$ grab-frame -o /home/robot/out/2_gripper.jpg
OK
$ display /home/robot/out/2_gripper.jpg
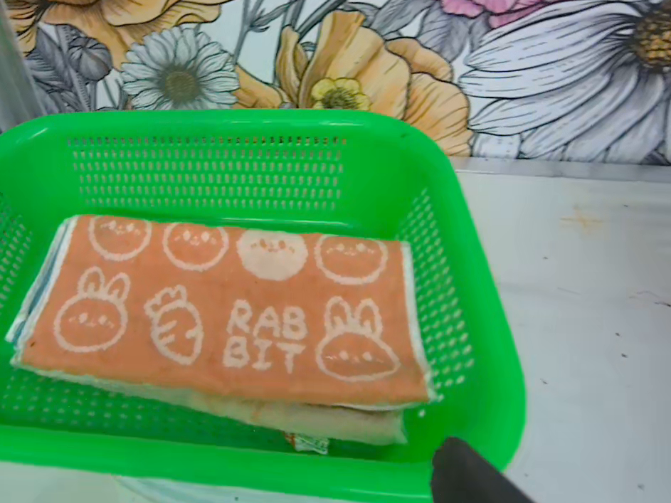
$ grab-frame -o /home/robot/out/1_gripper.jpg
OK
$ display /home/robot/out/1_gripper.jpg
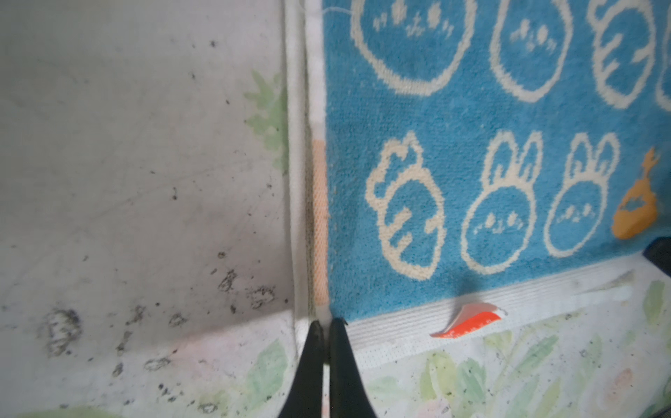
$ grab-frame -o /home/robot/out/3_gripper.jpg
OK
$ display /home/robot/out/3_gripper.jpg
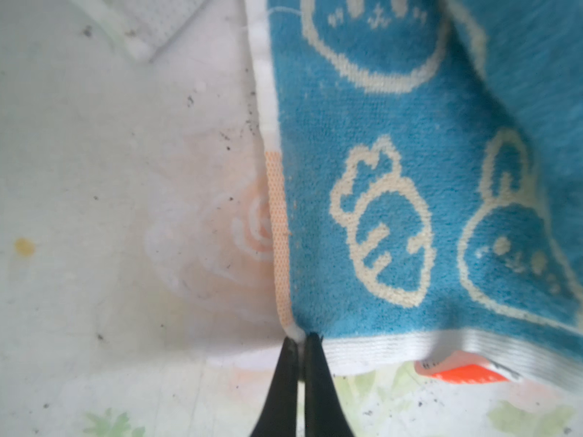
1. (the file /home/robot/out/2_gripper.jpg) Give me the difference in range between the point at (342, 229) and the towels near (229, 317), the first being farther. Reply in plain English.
The difference in camera distance, the point at (342, 229) minus the towels near (229, 317), is 11.2 centimetres.
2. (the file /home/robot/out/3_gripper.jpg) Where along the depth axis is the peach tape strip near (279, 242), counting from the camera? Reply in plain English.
Seen from the camera, the peach tape strip near (279, 242) lies at a depth of 9.2 centimetres.
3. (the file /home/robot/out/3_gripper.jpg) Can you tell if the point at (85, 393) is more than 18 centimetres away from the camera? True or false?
false
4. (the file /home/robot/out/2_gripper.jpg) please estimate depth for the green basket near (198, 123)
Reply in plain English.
In camera coordinates, the green basket near (198, 123) has a depth of 37.8 centimetres.
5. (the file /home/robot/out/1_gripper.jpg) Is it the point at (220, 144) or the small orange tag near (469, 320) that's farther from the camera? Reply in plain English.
Comparing the point at (220, 144) with the small orange tag near (469, 320), the object at greater depth is the small orange tag near (469, 320).
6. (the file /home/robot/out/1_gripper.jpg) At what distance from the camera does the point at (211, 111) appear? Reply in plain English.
The camera is separated from the point at (211, 111) by 8.3 centimetres.
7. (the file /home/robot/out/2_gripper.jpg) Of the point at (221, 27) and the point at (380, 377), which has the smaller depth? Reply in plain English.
For the point at (221, 27) versus the point at (380, 377), closer to the camera is the point at (380, 377).
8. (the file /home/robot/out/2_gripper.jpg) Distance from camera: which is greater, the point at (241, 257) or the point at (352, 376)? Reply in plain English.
Between the point at (241, 257) and the point at (352, 376), the greater distance from the camera belongs to the point at (241, 257).
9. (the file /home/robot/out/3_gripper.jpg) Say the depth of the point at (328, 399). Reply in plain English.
Measured from the camera, the point at (328, 399) is 6.5 centimetres away.
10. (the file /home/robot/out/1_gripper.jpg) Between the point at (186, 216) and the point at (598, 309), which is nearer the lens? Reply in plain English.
Depth-wise, of the point at (598, 309) and the point at (186, 216), the nearer is the point at (186, 216).
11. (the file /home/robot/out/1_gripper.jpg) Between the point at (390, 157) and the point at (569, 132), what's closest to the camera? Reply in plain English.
Of the point at (569, 132) and the point at (390, 157), the one nearer the lens is the point at (390, 157).
